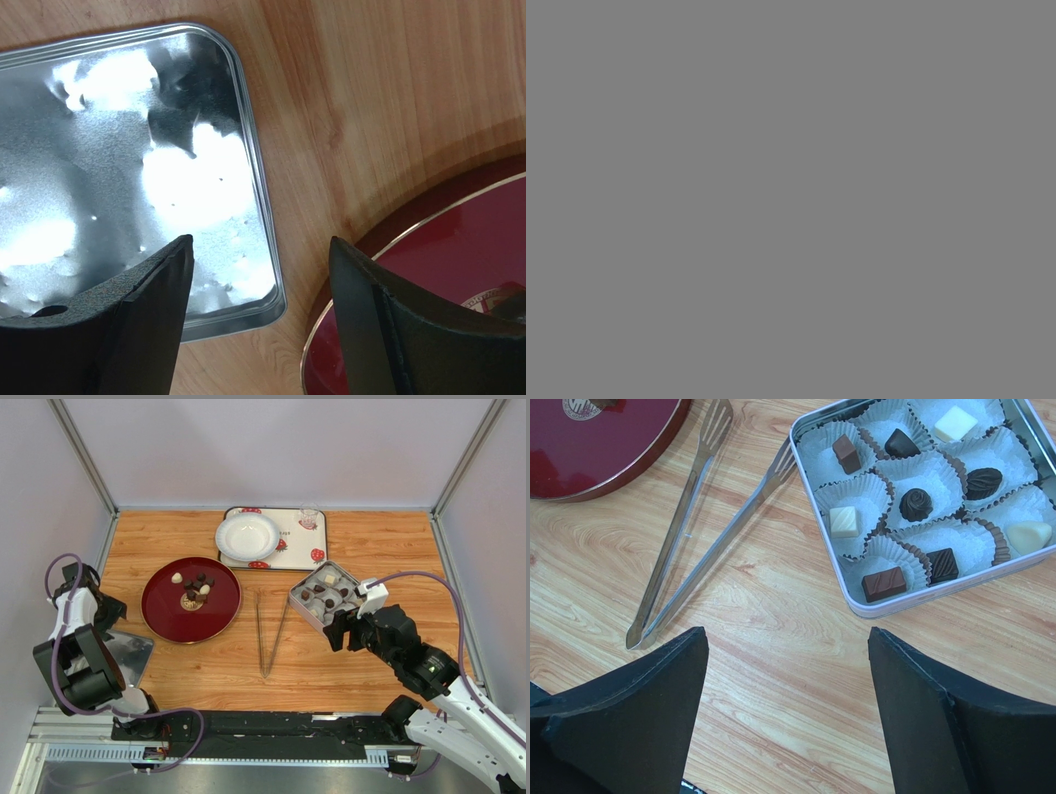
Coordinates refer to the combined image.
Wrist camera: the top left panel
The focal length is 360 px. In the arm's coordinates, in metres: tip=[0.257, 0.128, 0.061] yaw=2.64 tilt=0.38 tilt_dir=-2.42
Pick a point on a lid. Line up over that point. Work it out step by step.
Lid: at (71, 164)
Going straight down, the gripper lands at: (249, 190)
Gap right in the image ≈ -0.087 m
Gap up in the image ≈ 0.019 m
Image right, in the arm's axes = (cos(yaw), sin(yaw)) = (cos(2.64), sin(2.64)) = (-0.877, 0.481)
Image up, in the arm's axes = (-sin(yaw), cos(yaw)) = (-0.481, -0.877)
Move = gap right × image right + gap up × image up = -0.087 × (-0.877, 0.481) + 0.019 × (-0.481, -0.877) = (0.067, -0.059) m
Target = tip + move = (0.257, 0.128) + (0.067, -0.059) = (0.324, 0.069) m
Length of the move = √(0.067² + (-0.059)²) = 0.089 m
Lined up already (within 0.02 m)? 0.089 ≥ 0.02, so no
